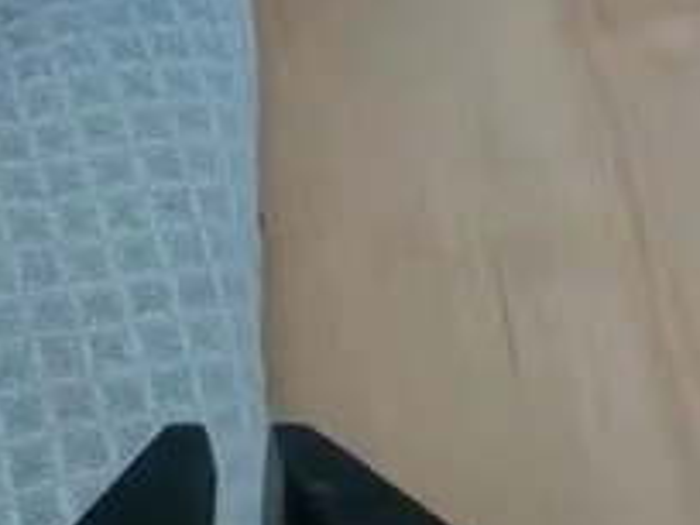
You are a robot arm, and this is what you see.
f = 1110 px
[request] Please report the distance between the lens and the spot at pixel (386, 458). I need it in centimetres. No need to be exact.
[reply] Approx. 19 centimeters
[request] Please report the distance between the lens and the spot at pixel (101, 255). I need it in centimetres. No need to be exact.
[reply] Approx. 18 centimeters
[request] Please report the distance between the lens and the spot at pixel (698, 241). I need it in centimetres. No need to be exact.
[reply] Approx. 19 centimeters
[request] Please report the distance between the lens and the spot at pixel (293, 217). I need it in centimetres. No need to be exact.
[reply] Approx. 20 centimeters
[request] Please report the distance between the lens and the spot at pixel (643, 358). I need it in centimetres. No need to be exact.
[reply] Approx. 19 centimeters
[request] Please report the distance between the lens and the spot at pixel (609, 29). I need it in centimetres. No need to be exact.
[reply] Approx. 20 centimeters
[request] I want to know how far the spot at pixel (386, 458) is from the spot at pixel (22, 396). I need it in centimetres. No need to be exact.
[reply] Approx. 6 centimeters
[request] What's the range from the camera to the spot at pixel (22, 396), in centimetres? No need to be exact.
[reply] Approx. 17 centimeters
